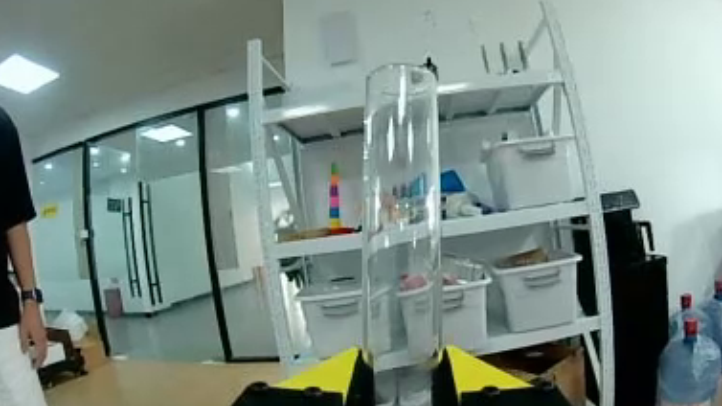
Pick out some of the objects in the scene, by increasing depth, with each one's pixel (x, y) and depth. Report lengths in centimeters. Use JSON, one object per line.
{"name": "white storage bin", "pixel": [535, 295], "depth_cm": 126.9}
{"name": "white storage bin", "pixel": [332, 311], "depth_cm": 128.5}
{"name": "white metal shelf", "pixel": [500, 221], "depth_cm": 130.5}
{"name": "white storage bin", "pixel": [533, 171], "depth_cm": 132.0}
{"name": "white metal shelf", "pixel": [328, 112], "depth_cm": 139.5}
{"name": "blue water bottle", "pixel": [686, 311], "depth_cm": 144.7}

